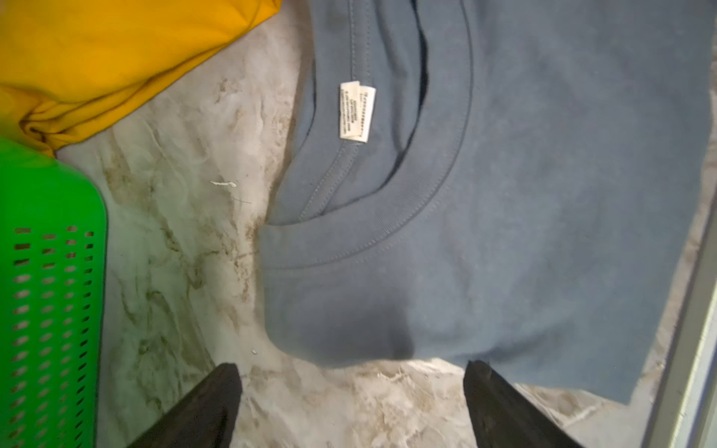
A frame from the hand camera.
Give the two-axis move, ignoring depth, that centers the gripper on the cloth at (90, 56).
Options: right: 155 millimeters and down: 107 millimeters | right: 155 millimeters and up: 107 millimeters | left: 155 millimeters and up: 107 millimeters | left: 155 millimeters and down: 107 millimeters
left: 155 millimeters and up: 107 millimeters
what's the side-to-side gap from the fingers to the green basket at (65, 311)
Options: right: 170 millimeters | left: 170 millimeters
left: 170 millimeters
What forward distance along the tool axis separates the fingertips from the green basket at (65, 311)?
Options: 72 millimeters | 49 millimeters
49 millimeters
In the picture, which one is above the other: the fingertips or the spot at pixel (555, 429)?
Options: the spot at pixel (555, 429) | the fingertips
the fingertips
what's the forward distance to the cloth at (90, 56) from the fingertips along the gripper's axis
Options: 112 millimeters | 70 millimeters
112 millimeters
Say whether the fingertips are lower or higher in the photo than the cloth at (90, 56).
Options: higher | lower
lower
